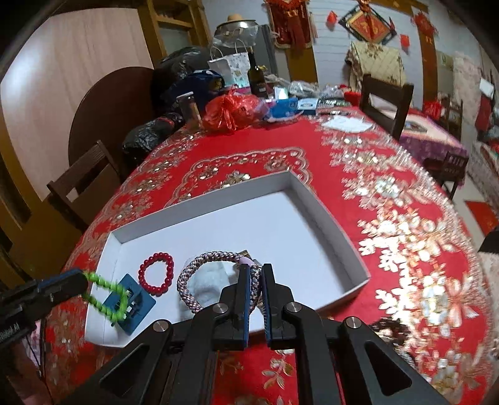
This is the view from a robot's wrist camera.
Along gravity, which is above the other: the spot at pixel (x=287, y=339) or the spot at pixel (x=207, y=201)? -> The spot at pixel (x=287, y=339)
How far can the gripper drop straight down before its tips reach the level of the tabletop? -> 8.0 centimeters
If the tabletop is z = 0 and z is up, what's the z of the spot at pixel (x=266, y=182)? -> 2.4 centimeters
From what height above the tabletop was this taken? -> 19.4 centimeters
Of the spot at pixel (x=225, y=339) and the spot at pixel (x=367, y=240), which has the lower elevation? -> The spot at pixel (x=367, y=240)
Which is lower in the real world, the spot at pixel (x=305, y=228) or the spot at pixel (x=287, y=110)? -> The spot at pixel (x=305, y=228)
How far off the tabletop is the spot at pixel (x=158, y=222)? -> 1.5 centimeters
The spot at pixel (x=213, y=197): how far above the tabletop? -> 2.5 centimeters
